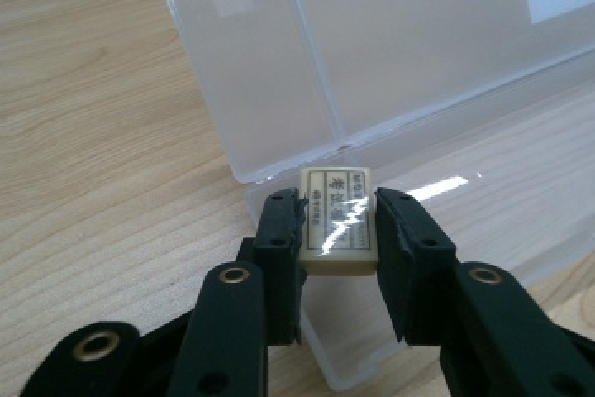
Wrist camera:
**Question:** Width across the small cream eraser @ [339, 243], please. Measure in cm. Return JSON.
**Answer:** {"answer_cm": 1.9}

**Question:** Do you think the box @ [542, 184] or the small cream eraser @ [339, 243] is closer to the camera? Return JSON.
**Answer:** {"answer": "small cream eraser"}

